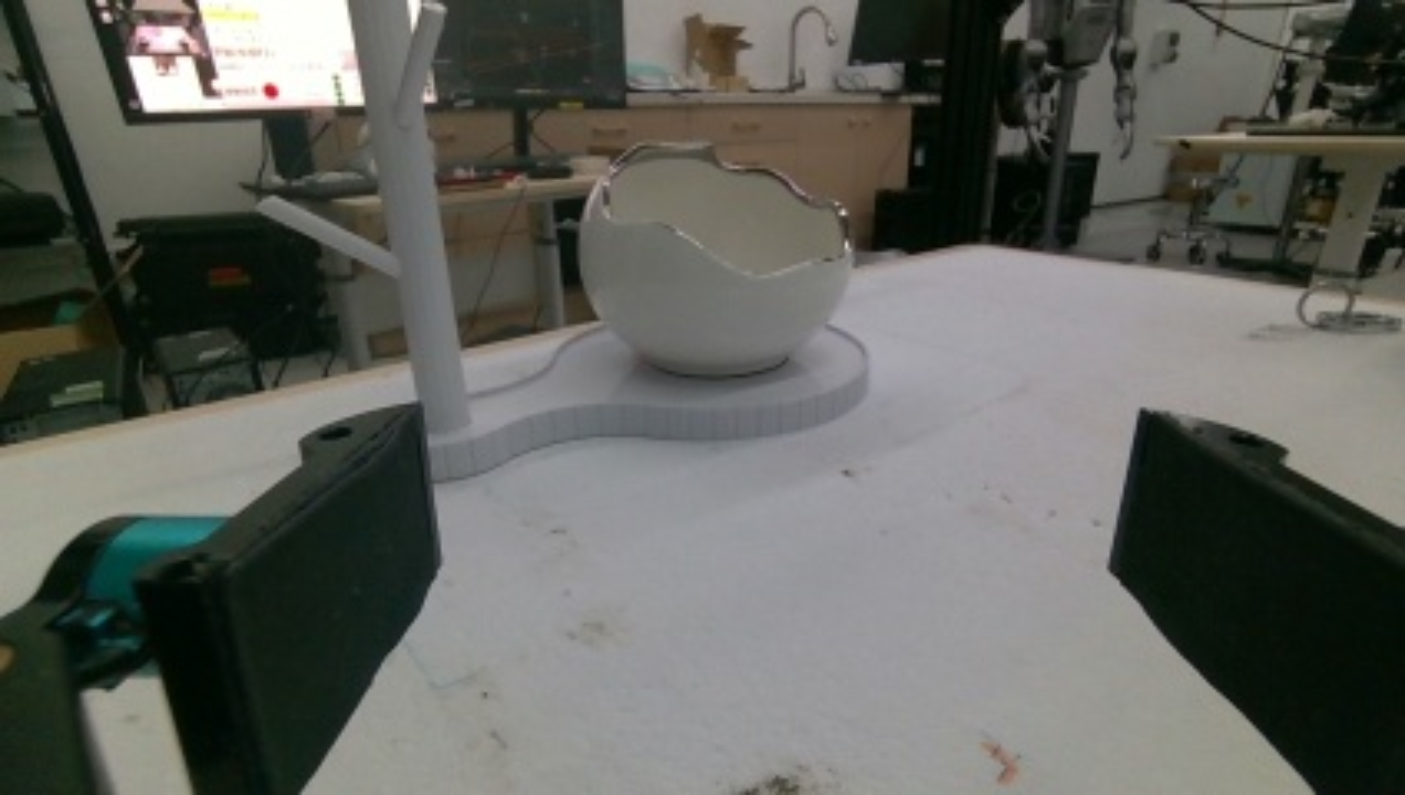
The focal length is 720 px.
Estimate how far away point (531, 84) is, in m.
1.810
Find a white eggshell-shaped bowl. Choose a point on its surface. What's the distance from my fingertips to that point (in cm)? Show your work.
Where the fingertips would meet: at (764, 445), depth ≈ 11.4 cm
White eggshell-shaped bowl: at (710, 299), depth ≈ 31.1 cm
Ahead = object depth − fingertip depth = 31.1 − 11.4 = 19.7 cm
Right of the fingertips ≈ -0.6 cm
Down from the fingertips ≈ -5.0 cm
Straight-line distance = √(ahead² + right² + down²) = √(19.7² + (-0.6)² + (-5.0)²) = 20.3 cm
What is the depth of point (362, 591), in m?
0.073
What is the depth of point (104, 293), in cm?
218.3
